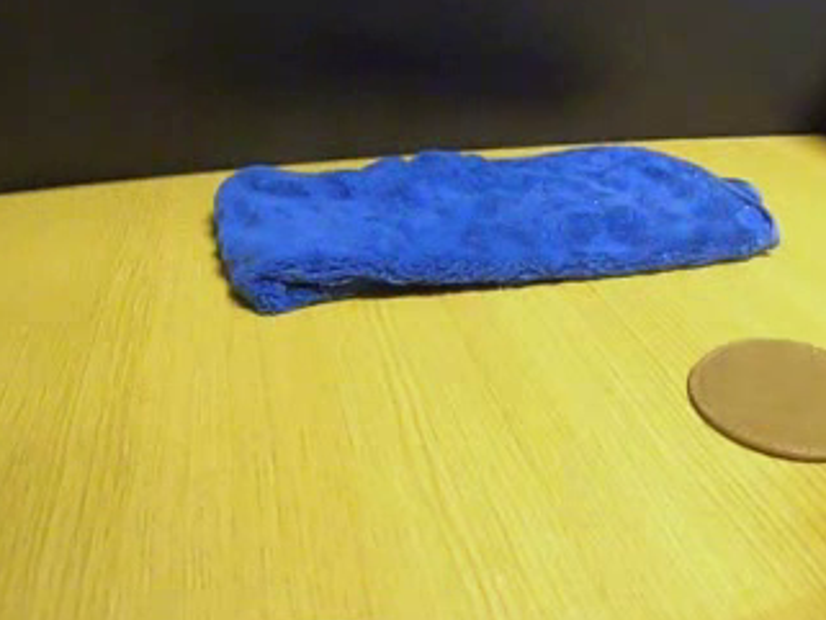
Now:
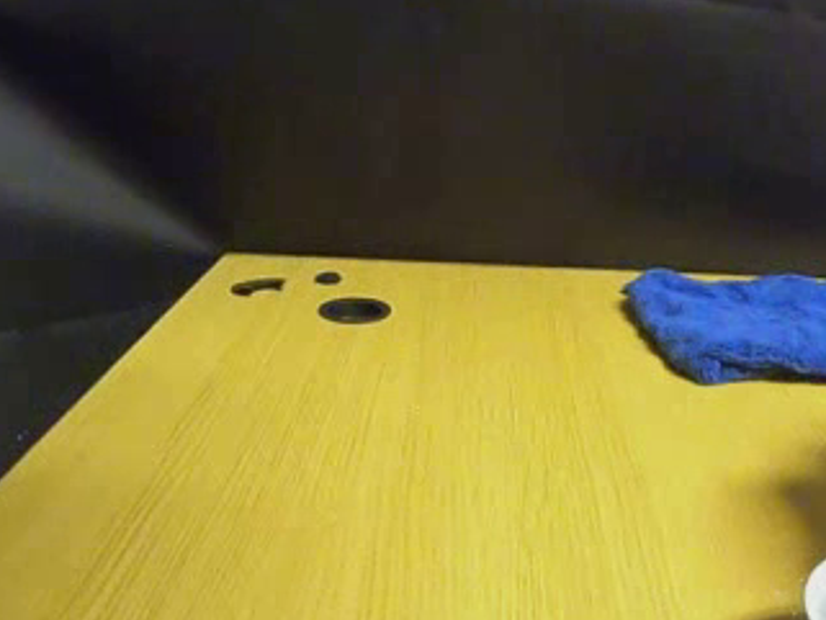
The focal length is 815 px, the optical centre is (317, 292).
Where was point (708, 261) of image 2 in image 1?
[327, 146]
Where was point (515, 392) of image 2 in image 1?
[25, 354]
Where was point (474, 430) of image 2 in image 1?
out of view
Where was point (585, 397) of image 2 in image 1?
[108, 349]
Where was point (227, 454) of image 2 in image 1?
out of view
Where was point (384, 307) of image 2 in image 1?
out of view
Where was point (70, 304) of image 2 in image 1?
out of view
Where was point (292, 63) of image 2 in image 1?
out of view
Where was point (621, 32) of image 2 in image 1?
out of view
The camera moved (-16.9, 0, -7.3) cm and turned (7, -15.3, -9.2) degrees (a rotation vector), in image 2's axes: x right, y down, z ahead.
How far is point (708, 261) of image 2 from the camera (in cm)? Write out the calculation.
Same point in image 1: (327, 146)
Lens distortion: too large to triangulate
Depth by eye ≈ 66.3 cm
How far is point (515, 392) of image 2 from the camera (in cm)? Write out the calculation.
Same point in image 1: (25, 354)
Lens distortion: too large to triangulate
Depth by eye ≈ 48.5 cm
